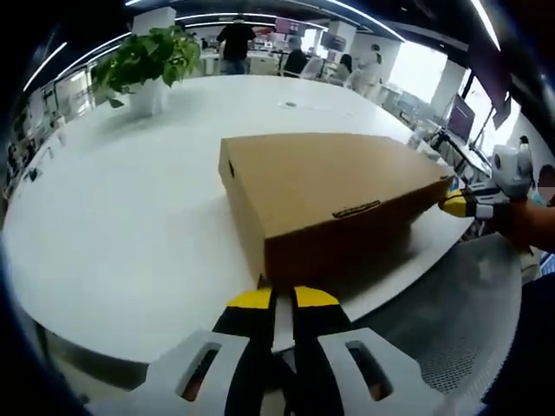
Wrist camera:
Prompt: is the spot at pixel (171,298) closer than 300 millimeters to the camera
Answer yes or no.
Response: Yes

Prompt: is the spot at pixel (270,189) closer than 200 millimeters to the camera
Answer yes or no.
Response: Yes

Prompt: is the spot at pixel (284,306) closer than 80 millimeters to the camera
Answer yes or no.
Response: No

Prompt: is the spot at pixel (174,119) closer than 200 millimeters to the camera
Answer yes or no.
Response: No

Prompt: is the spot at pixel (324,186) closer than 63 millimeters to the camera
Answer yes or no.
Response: No

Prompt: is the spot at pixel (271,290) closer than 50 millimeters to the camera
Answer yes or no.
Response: No

